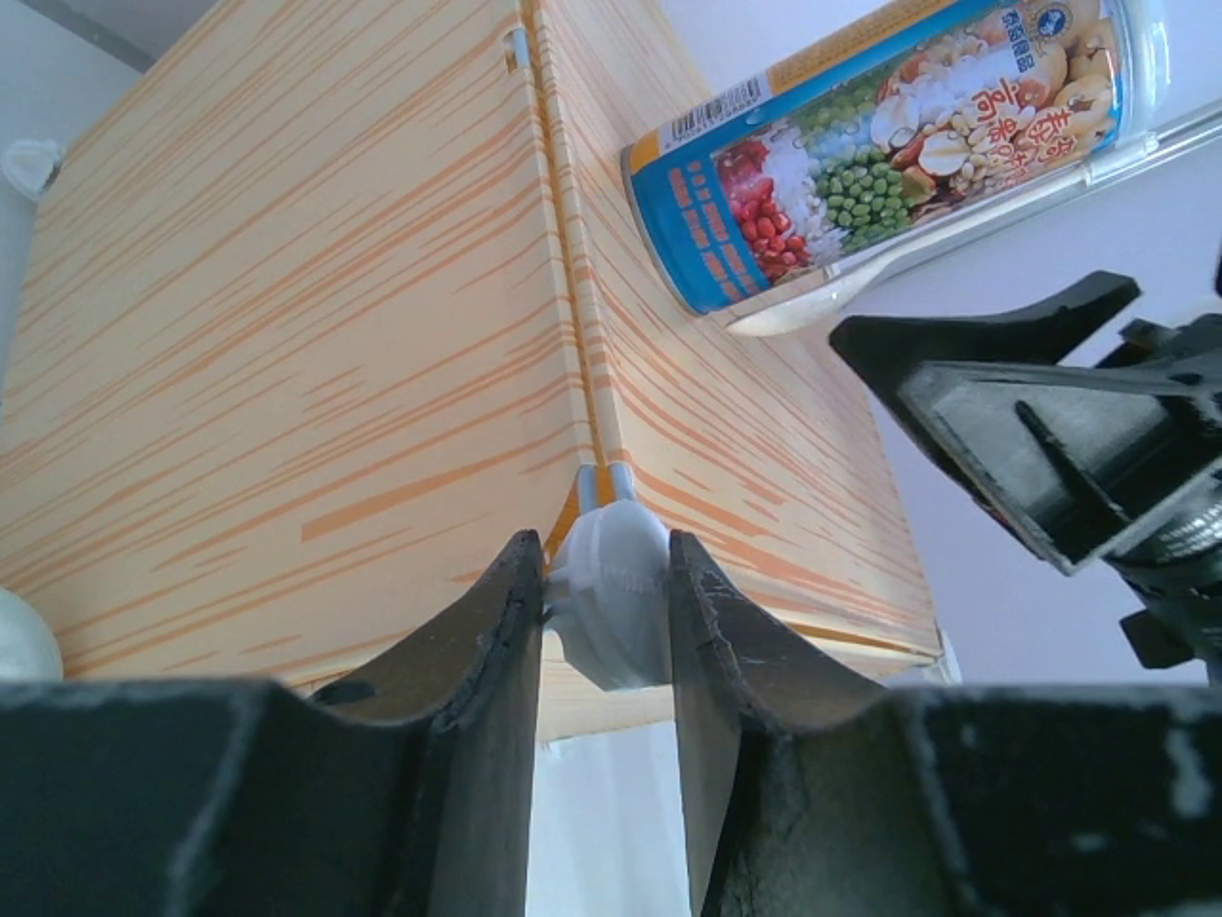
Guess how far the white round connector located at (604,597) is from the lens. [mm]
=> Around 125 mm
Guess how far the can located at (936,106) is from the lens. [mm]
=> Around 202 mm
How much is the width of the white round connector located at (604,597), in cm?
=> Around 1.7 cm
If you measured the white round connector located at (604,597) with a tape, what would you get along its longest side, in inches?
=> Around 1.2 in
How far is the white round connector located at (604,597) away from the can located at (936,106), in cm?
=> Around 16.8 cm
